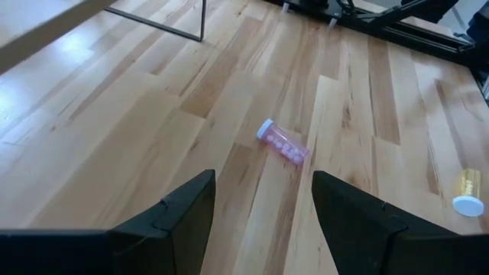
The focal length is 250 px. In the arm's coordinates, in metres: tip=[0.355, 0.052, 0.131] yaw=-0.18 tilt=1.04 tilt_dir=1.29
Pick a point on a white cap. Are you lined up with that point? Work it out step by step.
White cap: pixel (467, 205)
Going straight down, the gripper lands at: (230, 262)
Gap right in the picture ≈ 0.274 m
Gap up in the picture ≈ 0.067 m
Picture right, in the arm's axes = (cos(yaw), sin(yaw)) = (cos(-0.18), sin(-0.18)) = (0.984, -0.179)
Picture up, in the arm's axes = (-sin(yaw), cos(yaw)) = (0.179, 0.984)
Move = gap right × picture right + gap up × picture up = 0.274 × (0.984, -0.179) + 0.067 × (0.179, 0.984) = (0.282, 0.017) m
Goal = tip + move = (0.355, 0.052) + (0.282, 0.017) = (0.637, 0.069) m
Length of the move = √(0.282² + 0.017²) = 0.283 m
Lined up (within 0.02 m)? 0.283 ≥ 0.02, so no
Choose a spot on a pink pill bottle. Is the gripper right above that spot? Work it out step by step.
Pink pill bottle: pixel (270, 134)
Going straight down, the gripper lands at: (230, 262)
Gap right in the picture ≈ 0.042 m
Gap up in the picture ≈ 0.140 m
Picture right, in the arm's axes = (cos(yaw), sin(yaw)) = (cos(-0.18), sin(-0.18)) = (0.984, -0.179)
Picture up, in the arm's axes = (-sin(yaw), cos(yaw)) = (0.179, 0.984)
Move = gap right × picture right + gap up × picture up = 0.042 × (0.984, -0.179) + 0.140 × (0.179, 0.984) = (0.066, 0.130) m
Goal = tip + move = (0.355, 0.052) + (0.066, 0.130) = (0.421, 0.182) m
Length of the move = √(0.066² + 0.130²) = 0.146 m
Lined up (within 0.02 m)? 0.146 ≥ 0.02, so no
